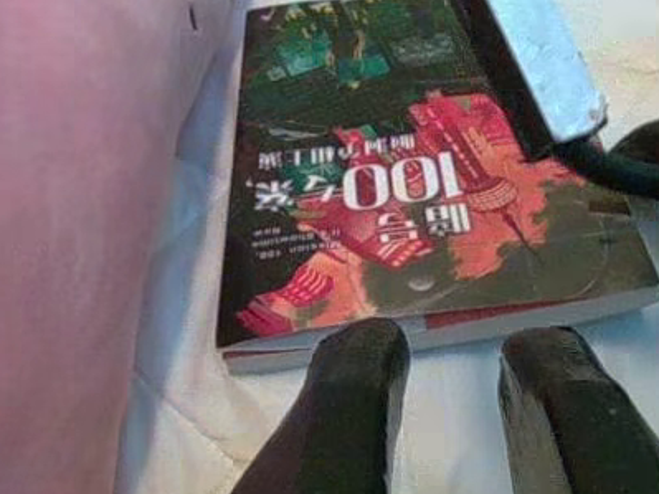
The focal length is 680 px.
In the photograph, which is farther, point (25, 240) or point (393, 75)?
point (393, 75)

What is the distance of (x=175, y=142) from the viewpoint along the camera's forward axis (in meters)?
0.28

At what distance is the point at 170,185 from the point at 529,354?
0.701 ft

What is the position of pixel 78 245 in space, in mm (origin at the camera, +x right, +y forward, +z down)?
(-73, 203, 0)

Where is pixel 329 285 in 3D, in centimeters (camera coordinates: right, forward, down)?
(0.0, 22.7, 1.3)

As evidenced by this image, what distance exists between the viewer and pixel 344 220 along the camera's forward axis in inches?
9.59

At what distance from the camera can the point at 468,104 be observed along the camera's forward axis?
26.8 cm

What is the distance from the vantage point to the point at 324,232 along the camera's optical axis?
0.794ft

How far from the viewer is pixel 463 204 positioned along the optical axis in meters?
0.24

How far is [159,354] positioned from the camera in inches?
9.34

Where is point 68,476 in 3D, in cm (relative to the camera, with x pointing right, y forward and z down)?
(-7.3, 19.4, 6.5)

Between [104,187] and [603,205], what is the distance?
0.17m

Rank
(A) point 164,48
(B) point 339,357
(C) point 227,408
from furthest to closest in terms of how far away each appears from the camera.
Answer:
(A) point 164,48, (C) point 227,408, (B) point 339,357

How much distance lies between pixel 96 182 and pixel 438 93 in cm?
13.8

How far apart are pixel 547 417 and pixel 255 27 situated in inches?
11.44

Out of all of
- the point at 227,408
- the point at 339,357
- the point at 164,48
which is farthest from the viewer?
the point at 164,48

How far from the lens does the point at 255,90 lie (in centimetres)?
29.8

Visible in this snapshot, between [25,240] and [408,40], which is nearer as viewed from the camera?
[25,240]

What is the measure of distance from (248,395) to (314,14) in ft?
0.62

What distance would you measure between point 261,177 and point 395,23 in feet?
0.34

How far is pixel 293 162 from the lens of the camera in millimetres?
266

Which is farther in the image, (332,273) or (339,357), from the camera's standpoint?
(332,273)

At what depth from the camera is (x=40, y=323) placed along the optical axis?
0.19m
